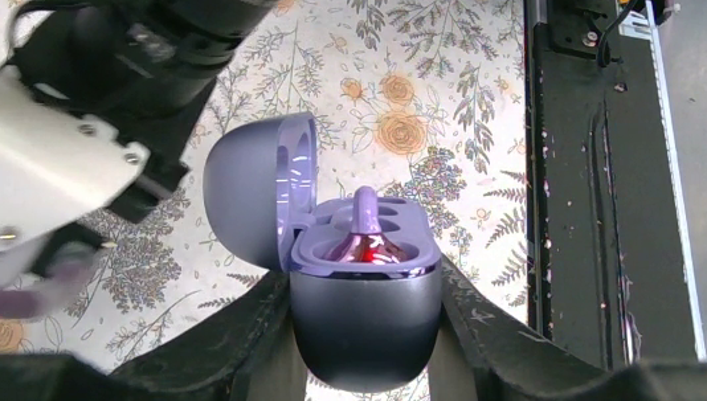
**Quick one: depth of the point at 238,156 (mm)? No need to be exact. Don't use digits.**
one hundred millimetres

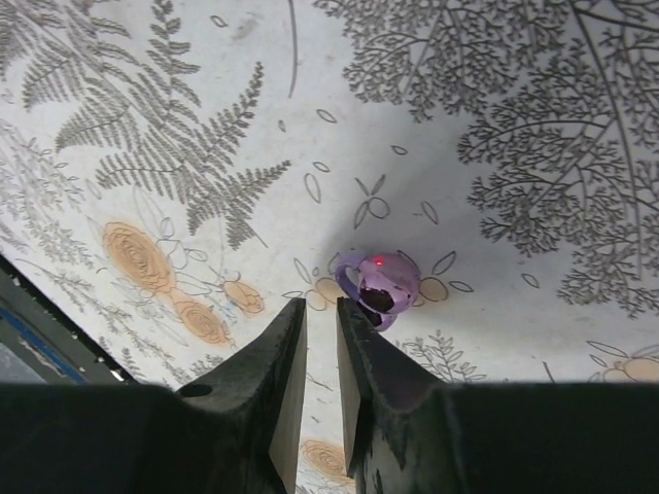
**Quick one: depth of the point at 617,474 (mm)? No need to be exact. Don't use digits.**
twenty-nine millimetres

